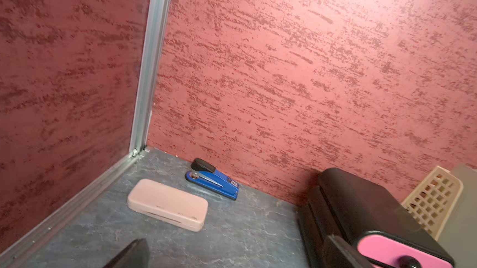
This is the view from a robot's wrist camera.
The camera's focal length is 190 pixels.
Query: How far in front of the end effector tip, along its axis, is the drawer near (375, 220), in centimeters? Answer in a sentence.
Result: The approach depth from the fingertips to the drawer near (375, 220) is about 17.6 cm.
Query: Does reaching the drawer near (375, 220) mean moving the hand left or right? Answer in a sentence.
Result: To line up with the drawer near (375, 220), the gripper must shift right.
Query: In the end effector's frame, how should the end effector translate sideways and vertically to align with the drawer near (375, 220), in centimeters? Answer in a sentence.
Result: To line the gripper up with the drawer near (375, 220) in its own frame, it should move 25.1 cm right and 18.3 cm down.
